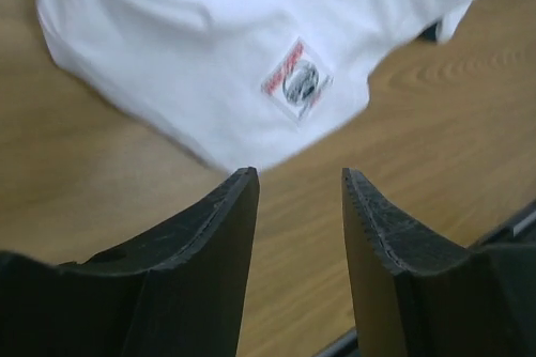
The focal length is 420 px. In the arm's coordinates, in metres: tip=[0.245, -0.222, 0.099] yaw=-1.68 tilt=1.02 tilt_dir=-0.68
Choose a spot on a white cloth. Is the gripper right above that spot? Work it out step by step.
White cloth: pixel (230, 2)
Spot straight below the gripper: (192, 152)
Offset right in the image ≈ 0.010 m
Offset up in the image ≈ 0.073 m
Image right, in the arm's axes = (cos(yaw), sin(yaw)) = (cos(-1.68), sin(-1.68)) = (-0.109, -0.994)
Image up, in the arm's axes = (-sin(yaw), cos(yaw)) = (0.994, -0.109)
Move = offset right * image right + offset up * image up = 0.010 * (-0.109, -0.994) + 0.073 * (0.994, -0.109) = (0.071, -0.018) m
Goal = tip + move = (0.245, -0.222) + (0.071, -0.018) = (0.316, -0.240) m
Length of the move = sqrt(0.071^2 + (-0.018)^2) = 0.073 m
Lined up (within 0.02 m)? 0.073 >= 0.02, so no
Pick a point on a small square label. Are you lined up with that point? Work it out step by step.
Small square label: pixel (299, 97)
Spot straight below the gripper: (192, 152)
Offset right in the image ≈ 0.059 m
Offset up in the image ≈ 0.027 m
Image right, in the arm's axes = (cos(yaw), sin(yaw)) = (cos(-1.68), sin(-1.68)) = (-0.109, -0.994)
Image up, in the arm's axes = (-sin(yaw), cos(yaw)) = (0.994, -0.109)
Move = offset right * image right + offset up * image up = 0.059 * (-0.109, -0.994) + 0.027 * (0.994, -0.109) = (0.020, -0.062) m
Goal = tip + move = (0.245, -0.222) + (0.020, -0.062) = (0.265, -0.284) m
Length of the move = sqrt(0.020^2 + (-0.062)^2) = 0.065 m
Lined up (within 0.02 m)? 0.065 >= 0.02, so no
